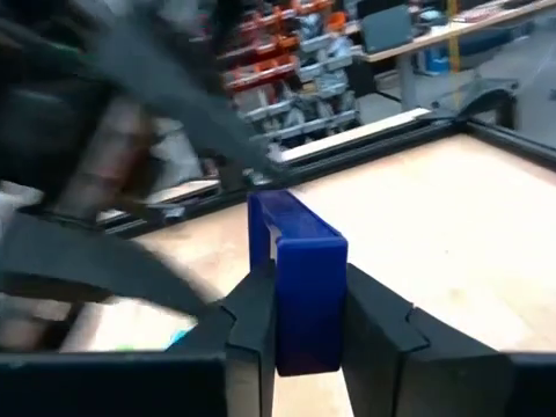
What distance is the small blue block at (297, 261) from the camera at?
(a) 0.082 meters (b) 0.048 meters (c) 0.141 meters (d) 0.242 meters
a
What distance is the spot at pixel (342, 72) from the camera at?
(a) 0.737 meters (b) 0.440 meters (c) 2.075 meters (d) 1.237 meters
c
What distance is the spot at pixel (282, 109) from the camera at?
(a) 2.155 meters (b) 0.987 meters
a
